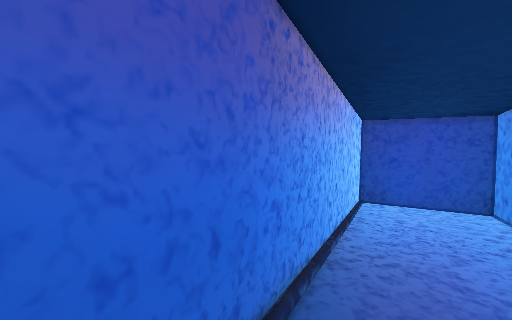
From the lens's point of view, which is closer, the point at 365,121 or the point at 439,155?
the point at 439,155

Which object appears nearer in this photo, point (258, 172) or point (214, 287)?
point (214, 287)

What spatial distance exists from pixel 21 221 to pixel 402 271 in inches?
38.26

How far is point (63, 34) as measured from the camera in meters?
0.200

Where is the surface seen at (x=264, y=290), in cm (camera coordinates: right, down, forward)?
(1.9, 28.7, 54.7)

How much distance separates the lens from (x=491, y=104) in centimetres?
143.7

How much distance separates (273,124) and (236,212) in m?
0.224

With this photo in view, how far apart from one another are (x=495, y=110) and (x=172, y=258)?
2.124 metres

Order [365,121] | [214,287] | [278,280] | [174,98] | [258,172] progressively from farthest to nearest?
1. [365,121]
2. [278,280]
3. [258,172]
4. [214,287]
5. [174,98]

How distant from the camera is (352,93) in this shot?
51.12 inches

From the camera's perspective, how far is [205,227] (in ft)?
1.193

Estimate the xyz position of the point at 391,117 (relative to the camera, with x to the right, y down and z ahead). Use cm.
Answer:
(107.0, -33.6, 196.7)

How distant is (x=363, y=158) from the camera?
2155mm

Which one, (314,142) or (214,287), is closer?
(214,287)

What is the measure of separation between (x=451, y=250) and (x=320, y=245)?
0.561m

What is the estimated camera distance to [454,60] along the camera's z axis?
84.1cm

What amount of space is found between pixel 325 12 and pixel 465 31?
392 mm

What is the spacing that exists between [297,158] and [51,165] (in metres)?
0.586

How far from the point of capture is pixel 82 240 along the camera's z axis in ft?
0.714

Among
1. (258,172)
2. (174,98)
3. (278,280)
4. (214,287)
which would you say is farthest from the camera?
(278,280)

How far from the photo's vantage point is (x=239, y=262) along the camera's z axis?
0.451 meters

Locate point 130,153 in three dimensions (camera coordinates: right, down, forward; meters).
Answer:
(-0.129, -0.007, 0.255)

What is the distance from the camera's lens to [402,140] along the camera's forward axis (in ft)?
6.617
